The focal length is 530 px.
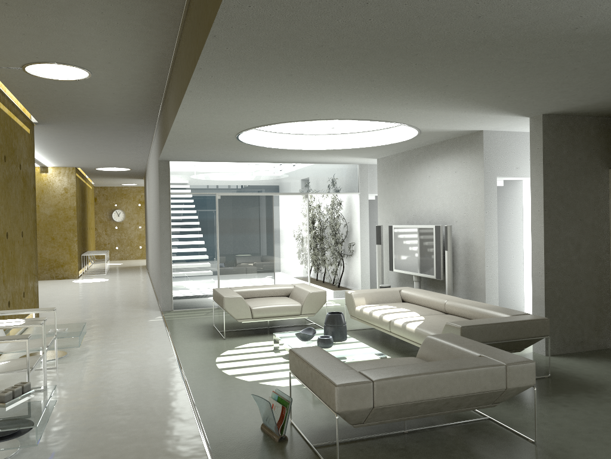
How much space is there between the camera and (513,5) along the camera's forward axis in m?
2.86

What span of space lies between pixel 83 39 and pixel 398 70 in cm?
299

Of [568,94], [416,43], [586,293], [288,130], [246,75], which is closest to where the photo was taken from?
[416,43]

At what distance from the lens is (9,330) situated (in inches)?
255

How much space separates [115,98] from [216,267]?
3660 millimetres

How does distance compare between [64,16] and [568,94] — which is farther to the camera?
[568,94]

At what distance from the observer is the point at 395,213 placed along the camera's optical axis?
924 centimetres

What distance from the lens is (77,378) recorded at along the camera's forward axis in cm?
541

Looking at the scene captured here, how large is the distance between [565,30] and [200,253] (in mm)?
7531

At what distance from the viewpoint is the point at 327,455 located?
11.6 ft

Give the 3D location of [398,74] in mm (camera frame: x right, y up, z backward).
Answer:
(736, 1221, -4173)

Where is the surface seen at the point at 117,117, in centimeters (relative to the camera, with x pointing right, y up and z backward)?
(-305, 181, -857)

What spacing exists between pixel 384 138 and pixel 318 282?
17.1 ft

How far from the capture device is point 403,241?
853 centimetres

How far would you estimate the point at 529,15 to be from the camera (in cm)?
301

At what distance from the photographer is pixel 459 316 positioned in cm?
612

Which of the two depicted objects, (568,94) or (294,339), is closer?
(568,94)

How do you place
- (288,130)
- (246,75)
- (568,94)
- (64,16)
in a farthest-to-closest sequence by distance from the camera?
(288,130), (568,94), (64,16), (246,75)

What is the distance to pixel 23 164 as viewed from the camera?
8082 millimetres

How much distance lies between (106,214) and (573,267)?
826 inches

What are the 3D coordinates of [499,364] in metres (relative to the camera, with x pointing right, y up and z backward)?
(1.30, -0.90, -3.55)

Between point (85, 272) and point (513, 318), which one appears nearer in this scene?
point (513, 318)

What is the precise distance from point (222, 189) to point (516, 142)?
5.17 m
